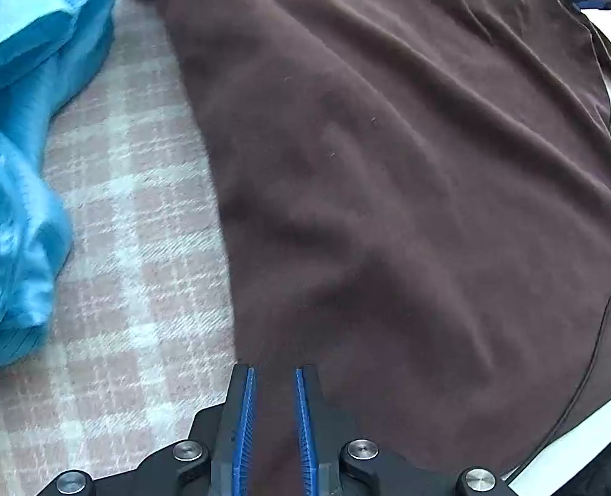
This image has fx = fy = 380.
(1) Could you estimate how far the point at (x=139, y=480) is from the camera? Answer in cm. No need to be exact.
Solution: The camera is 6 centimetres from the point at (x=139, y=480).
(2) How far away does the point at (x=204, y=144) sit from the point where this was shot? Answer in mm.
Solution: Roughly 204 millimetres from the viewpoint.
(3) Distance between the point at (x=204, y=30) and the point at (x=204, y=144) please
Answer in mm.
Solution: Close to 67 millimetres.
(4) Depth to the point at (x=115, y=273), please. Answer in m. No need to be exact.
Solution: Estimated at 0.18 metres.
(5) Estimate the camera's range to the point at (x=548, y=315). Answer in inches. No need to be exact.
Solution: Roughly 9 inches.
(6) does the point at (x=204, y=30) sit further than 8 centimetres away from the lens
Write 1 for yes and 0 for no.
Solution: 1
